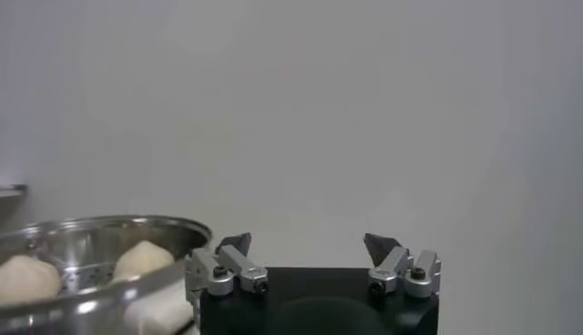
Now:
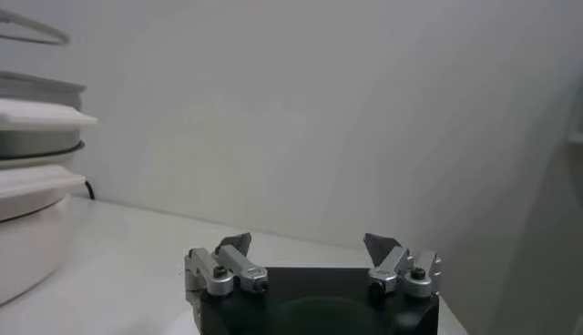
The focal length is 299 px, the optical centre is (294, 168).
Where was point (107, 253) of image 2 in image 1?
out of view
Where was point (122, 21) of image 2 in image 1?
[231, 137]
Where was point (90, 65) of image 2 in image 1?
[208, 179]
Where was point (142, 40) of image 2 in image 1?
[249, 152]
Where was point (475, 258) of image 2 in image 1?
out of view
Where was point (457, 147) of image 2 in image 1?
out of view
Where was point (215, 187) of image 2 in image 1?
hidden
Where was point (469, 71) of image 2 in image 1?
out of view
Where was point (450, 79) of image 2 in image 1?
out of view
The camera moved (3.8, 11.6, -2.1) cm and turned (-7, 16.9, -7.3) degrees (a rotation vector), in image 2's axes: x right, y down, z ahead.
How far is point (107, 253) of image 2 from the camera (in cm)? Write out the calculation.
Match in image 1: out of view, so can't triangulate
Estimated depth ~ 40.7 cm
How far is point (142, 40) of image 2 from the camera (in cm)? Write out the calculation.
Match in image 1: (249, 152)
Lens distortion: small
Corrected for the turn = (249, 152) rotated by (7, -16.9, 7.3) degrees = (155, 99)
Disparity in y = 99 - 40 = 59 px
Pixels from centre = 99 - 168 = -69 px
Depth = (focal length * move down - pixels from centre * move ahead) / disparity = (299 * 11.6 - (-69) * (-2.1)) / 59 = (3468.4 - 144.9) / 59 = 3323.5 / 59 = 56.3 cm
